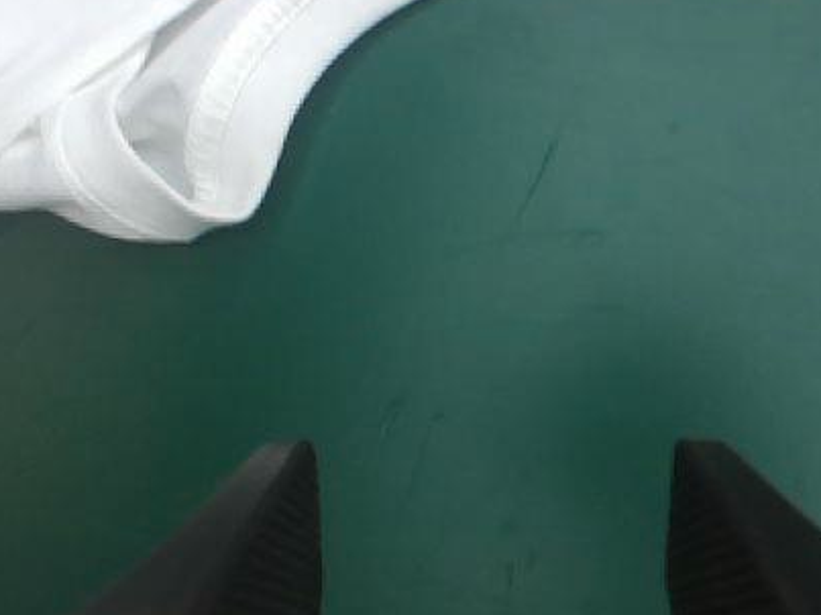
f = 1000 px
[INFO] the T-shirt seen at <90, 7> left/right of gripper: left
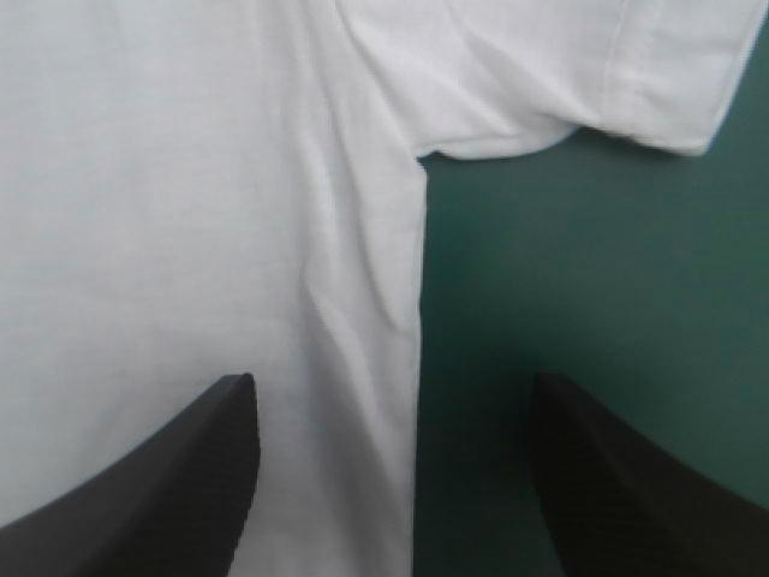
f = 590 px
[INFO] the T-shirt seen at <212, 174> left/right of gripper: left
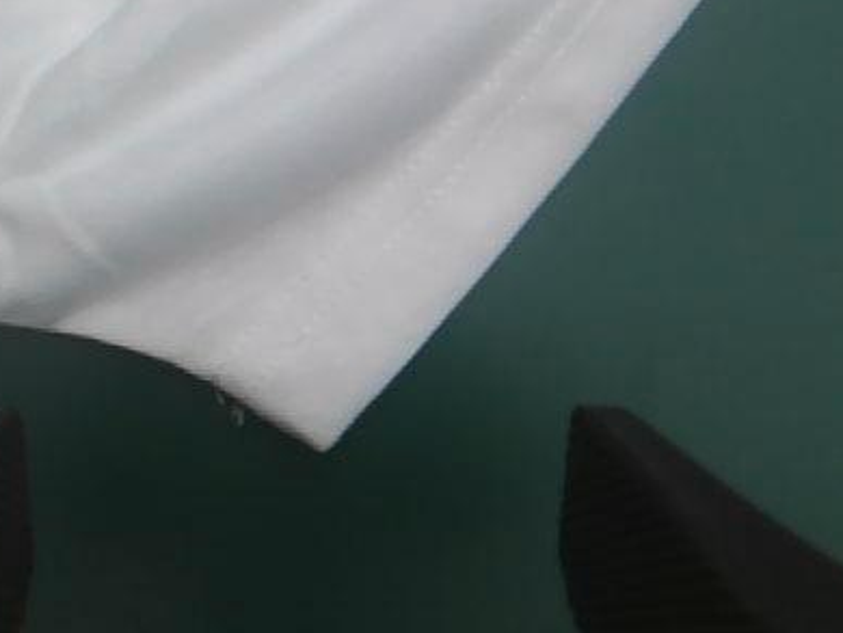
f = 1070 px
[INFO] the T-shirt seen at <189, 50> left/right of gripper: left
